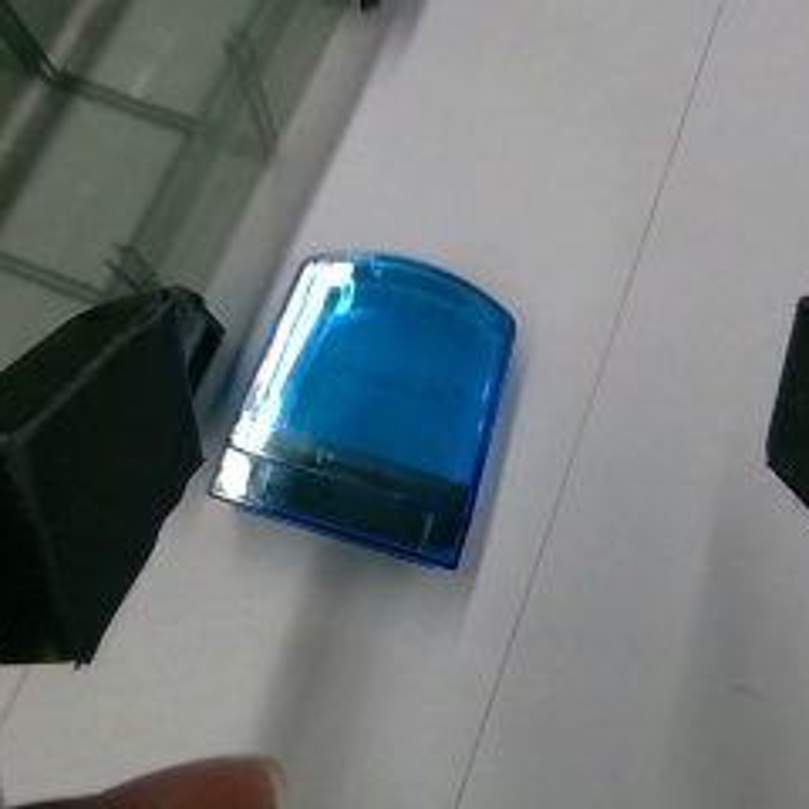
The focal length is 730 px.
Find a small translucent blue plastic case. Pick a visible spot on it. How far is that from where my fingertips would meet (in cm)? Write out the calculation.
Where the fingertips would meet: at (467, 373), depth ≈ 10.8 cm
Small translucent blue plastic case: at (358, 446), depth ≈ 14.3 cm
Ahead = object depth - fingertip depth = 14.3 - 10.8 = 3.5 cm
Right of the fingertips ≈ -2.0 cm
Down from the fingertips ≈ 1.3 cm
Distance = √(ahead² + right² + down²) = √(3.5² + (-2.0)² + 1.3²) = 4.2 cm
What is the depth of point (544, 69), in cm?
18.8
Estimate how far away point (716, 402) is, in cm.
16.9
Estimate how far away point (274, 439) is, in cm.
14.3
